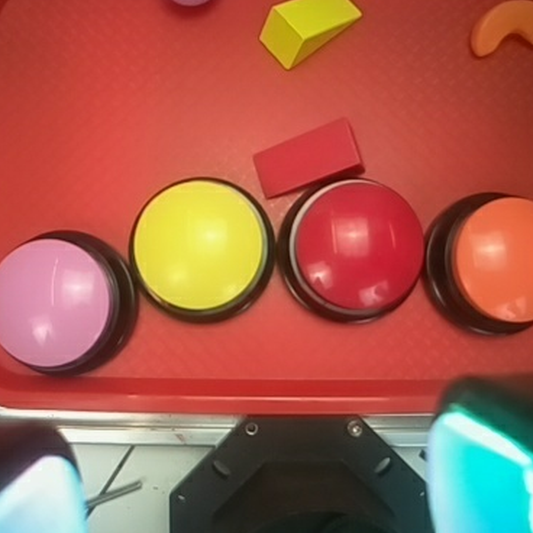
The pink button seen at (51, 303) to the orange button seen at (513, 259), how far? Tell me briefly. Straight line: 26.0 cm.
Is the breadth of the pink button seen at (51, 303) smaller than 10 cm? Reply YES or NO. YES
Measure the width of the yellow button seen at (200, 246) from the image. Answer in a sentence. My estimate is 7.9 cm.
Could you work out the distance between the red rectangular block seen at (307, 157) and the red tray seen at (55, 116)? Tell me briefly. Close to 16.8 cm.
